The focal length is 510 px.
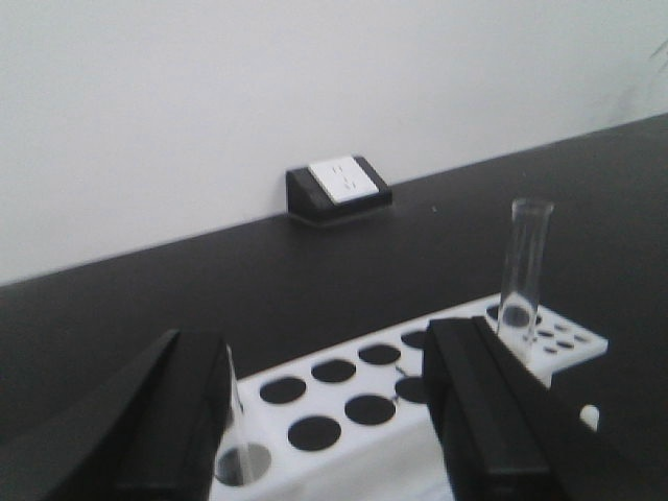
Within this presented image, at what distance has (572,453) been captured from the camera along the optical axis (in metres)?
0.071

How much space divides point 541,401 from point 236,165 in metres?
0.696

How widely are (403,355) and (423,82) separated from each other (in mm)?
735

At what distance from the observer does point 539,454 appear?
0.239ft

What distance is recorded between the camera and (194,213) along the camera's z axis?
73.0 cm

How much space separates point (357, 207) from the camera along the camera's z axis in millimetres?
783

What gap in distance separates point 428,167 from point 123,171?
566 mm

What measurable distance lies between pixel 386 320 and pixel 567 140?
93.8 cm

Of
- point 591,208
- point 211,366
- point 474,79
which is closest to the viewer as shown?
point 211,366

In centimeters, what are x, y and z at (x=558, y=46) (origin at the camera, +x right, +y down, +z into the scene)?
(51.2, -39.4, 112.7)

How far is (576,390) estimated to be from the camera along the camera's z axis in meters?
0.384

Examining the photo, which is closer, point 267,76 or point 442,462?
point 442,462

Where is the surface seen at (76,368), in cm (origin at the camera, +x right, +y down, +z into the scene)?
(-21.0, 12.1, 44.1)

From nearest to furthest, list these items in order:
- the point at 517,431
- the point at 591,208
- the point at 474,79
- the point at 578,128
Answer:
1. the point at 517,431
2. the point at 591,208
3. the point at 474,79
4. the point at 578,128

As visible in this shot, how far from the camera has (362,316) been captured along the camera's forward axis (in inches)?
19.75

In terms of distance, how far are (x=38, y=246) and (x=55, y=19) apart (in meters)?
0.263

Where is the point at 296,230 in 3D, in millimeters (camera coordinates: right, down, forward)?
(-38, 4, 738)

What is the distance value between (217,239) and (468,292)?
354 mm

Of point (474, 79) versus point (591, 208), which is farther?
point (474, 79)

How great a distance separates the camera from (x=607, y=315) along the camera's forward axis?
0.482m

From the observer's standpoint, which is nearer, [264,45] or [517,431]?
[517,431]

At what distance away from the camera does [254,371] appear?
0.427 metres

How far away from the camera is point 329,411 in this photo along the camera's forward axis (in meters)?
0.238
